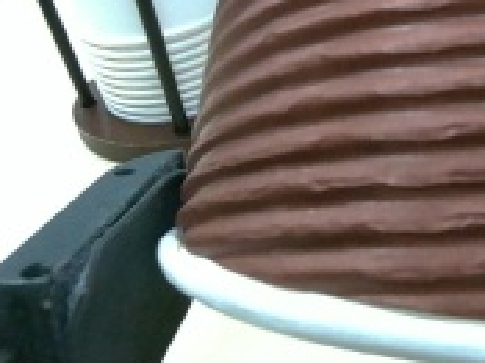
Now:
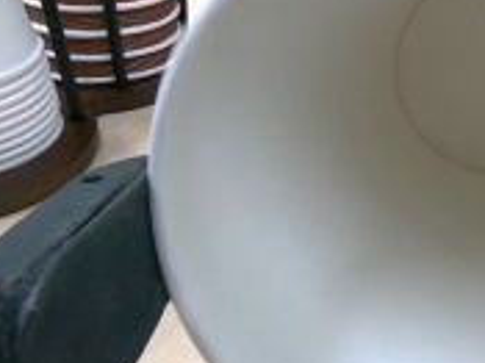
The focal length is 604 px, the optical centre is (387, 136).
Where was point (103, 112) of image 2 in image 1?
hidden
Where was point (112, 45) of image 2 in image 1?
out of view
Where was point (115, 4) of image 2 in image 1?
out of view
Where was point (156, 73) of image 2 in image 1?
hidden
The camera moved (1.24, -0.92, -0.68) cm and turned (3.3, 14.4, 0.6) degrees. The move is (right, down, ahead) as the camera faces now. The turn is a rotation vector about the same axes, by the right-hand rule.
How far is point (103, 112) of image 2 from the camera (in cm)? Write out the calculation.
Same point in image 1: hidden, so can't triangulate
Depth ≈ 33.3 cm
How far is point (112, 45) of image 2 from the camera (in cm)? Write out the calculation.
Same point in image 1: out of view, so can't triangulate
Depth ≈ 32.3 cm
